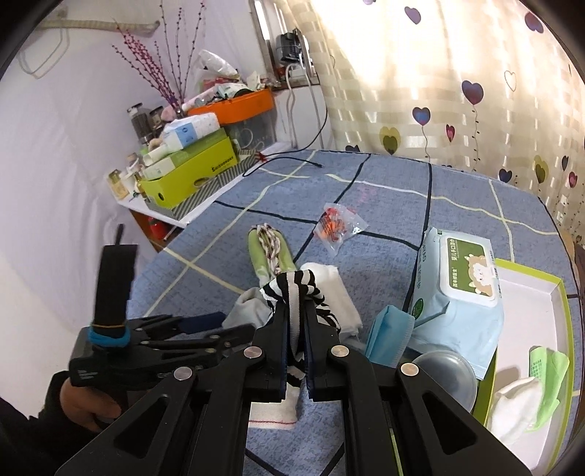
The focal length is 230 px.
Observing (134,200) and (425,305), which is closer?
(425,305)

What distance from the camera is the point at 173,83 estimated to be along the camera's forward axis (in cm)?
64.5

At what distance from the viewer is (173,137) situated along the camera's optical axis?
46.9cm

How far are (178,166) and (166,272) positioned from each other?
0.30 metres

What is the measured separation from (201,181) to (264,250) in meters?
0.41

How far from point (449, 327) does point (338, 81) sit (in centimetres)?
57.7

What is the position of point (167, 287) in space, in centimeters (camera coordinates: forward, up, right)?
(32.8, -6.4, -20.5)

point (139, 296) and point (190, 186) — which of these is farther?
point (190, 186)

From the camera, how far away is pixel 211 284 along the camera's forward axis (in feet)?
1.04

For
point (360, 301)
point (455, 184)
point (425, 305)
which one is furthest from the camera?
point (455, 184)

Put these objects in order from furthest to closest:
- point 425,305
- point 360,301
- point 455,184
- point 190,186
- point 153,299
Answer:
point 190,186 > point 455,184 > point 153,299 > point 360,301 > point 425,305

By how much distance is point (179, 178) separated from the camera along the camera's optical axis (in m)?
0.51

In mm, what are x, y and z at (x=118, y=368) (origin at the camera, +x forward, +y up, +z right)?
(98, -77, -112)

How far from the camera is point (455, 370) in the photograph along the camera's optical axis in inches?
4.70

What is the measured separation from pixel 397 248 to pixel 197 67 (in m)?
0.83

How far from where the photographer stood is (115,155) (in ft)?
2.45

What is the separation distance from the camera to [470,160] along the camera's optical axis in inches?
17.38

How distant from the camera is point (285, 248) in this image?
297mm

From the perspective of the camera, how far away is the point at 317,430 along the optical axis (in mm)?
156

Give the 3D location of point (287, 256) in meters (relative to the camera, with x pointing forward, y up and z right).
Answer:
(0.291, -0.010, -0.005)

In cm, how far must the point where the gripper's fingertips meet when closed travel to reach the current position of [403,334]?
11.0

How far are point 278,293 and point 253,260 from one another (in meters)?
0.17

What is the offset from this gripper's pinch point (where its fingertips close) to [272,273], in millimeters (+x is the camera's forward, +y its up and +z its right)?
(122, 9, -22)

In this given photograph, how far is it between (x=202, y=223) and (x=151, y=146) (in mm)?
540

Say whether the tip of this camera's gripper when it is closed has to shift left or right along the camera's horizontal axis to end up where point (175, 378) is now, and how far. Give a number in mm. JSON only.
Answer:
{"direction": "left", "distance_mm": 41}

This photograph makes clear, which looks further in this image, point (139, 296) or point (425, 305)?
point (139, 296)

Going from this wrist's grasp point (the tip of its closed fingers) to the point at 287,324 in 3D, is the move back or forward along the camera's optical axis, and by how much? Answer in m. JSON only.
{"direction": "back", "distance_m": 0.032}
